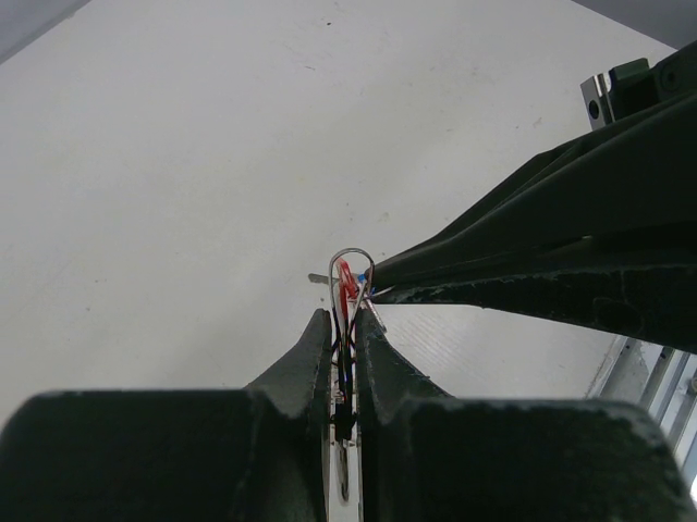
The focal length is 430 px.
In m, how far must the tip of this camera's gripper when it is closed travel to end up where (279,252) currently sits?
0.264

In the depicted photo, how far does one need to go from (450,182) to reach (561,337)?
182 millimetres

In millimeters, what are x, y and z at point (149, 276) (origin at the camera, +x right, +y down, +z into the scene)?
(-184, 11, 393)

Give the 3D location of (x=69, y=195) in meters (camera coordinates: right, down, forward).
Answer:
(-0.280, -0.070, 0.423)

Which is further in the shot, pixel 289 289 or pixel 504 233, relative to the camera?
pixel 289 289

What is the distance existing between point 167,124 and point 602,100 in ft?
1.433

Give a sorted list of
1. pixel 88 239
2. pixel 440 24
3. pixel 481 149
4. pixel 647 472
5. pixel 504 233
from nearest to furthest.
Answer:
pixel 647 472 < pixel 504 233 < pixel 88 239 < pixel 481 149 < pixel 440 24

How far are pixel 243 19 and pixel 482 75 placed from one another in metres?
0.296

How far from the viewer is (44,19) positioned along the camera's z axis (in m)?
0.508

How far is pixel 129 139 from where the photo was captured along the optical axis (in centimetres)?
44.8

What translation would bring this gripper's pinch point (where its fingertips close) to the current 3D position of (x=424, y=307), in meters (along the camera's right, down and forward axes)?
(0.068, 0.020, 0.238)

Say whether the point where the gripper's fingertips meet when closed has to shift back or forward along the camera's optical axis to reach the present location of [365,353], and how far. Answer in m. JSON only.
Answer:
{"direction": "back", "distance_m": 0.049}

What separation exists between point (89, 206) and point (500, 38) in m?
0.497

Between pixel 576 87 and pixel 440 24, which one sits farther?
pixel 440 24

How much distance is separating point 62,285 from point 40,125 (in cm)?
19.3

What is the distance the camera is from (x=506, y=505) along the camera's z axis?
0.029 m

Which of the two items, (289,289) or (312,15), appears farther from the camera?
(312,15)

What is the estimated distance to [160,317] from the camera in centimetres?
38.0

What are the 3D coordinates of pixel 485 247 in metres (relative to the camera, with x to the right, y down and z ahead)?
(0.036, -0.005, 0.114)

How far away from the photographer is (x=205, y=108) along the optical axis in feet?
1.525

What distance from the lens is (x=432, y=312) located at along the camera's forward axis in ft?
1.265

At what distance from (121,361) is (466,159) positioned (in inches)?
15.04

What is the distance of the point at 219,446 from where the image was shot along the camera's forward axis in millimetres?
32

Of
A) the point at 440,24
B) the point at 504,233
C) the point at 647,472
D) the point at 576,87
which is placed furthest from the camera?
the point at 440,24

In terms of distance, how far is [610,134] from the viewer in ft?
0.372

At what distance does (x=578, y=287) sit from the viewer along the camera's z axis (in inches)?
3.90

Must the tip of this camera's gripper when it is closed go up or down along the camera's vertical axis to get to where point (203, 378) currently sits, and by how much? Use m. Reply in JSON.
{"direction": "down", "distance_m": 0.079}
